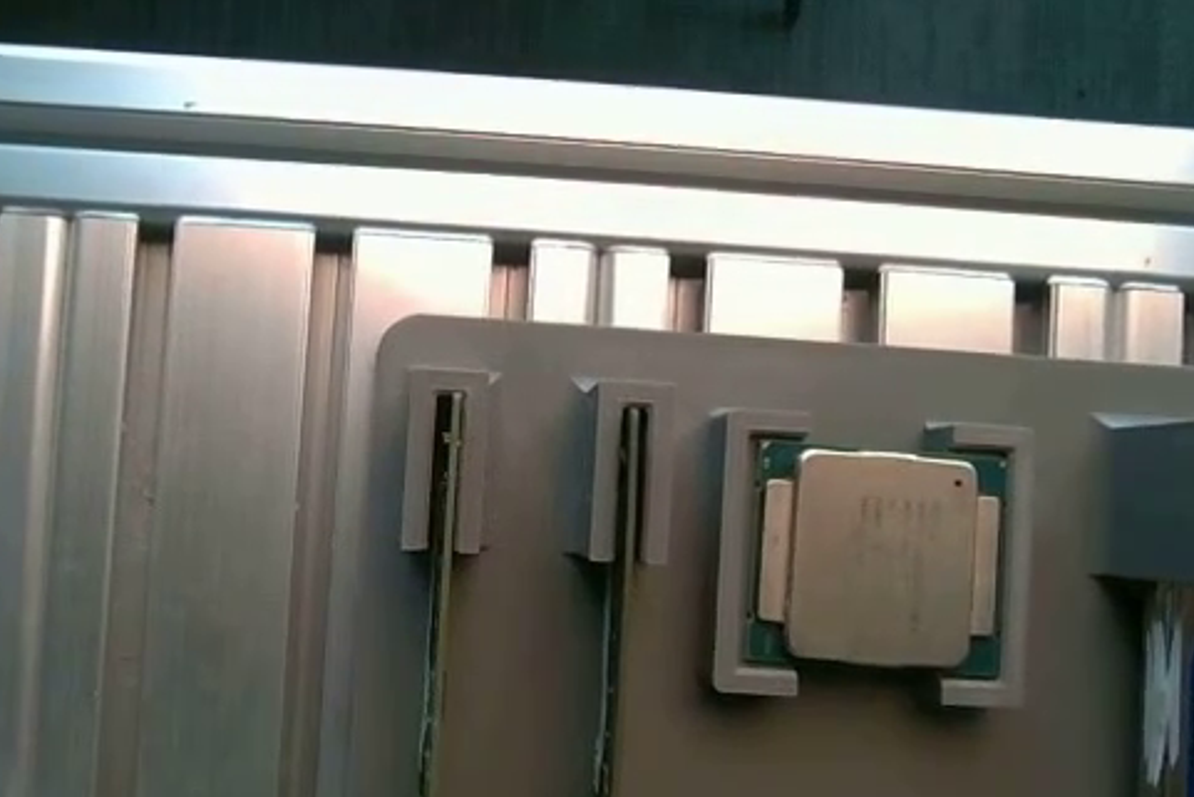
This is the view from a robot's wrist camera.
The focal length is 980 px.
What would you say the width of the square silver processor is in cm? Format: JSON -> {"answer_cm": 3.8}
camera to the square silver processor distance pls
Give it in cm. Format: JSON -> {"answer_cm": 19.8}
